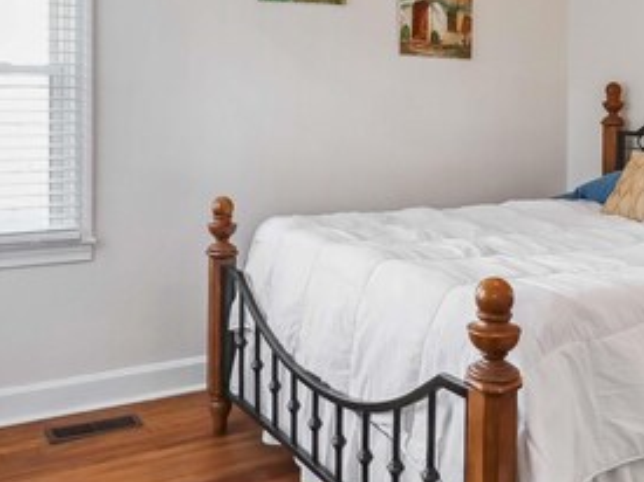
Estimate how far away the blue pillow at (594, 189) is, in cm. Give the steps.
Endpoints: (562, 197), (619, 171)
True size ≈ 30.7 cm
Apparent size = √((619 - 562)² + (197 - 171)²) = 63 px
Focal length ≈ 790 px
Depth = focal length · true size / apparent size = 790 · 30.7 / 63 = 385.0 cm
